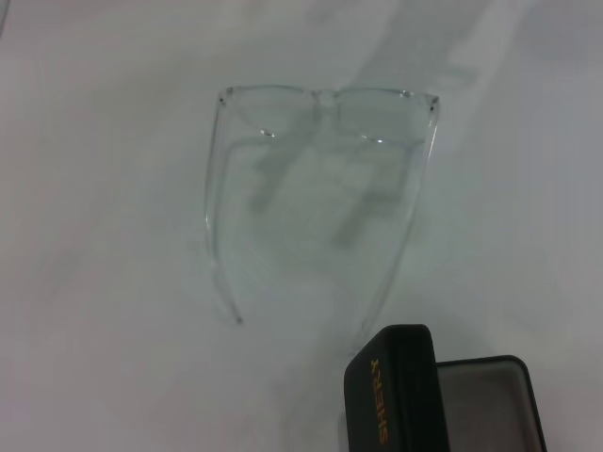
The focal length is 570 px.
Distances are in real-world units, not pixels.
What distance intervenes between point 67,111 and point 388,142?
0.281 metres

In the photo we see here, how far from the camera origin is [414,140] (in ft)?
1.190

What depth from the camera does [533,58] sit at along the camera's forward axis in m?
0.361

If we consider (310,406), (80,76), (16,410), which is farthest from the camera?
(80,76)

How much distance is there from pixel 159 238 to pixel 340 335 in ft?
0.490

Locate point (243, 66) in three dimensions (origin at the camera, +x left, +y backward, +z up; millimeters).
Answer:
(40, -443, 125)

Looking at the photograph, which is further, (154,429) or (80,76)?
(80,76)

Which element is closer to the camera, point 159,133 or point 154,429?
point 154,429

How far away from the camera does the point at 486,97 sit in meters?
0.360

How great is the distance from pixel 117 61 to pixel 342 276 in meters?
0.293

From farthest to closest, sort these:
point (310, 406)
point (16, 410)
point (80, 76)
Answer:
point (80, 76) → point (16, 410) → point (310, 406)

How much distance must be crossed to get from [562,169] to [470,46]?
11.0cm

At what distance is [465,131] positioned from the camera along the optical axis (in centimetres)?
35.4

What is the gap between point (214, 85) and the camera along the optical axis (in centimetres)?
44.4

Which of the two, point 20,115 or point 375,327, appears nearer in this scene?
point 375,327

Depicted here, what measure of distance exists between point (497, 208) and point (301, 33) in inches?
8.20

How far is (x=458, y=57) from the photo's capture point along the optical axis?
38.1cm

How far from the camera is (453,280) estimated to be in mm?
314

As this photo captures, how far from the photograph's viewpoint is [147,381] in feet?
1.151

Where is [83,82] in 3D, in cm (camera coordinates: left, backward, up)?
(18.2, -49.7, 12.6)

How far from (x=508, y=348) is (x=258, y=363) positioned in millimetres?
136

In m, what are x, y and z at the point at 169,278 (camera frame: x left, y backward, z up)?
(0.083, -0.379, -0.033)

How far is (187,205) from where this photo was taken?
0.401 m
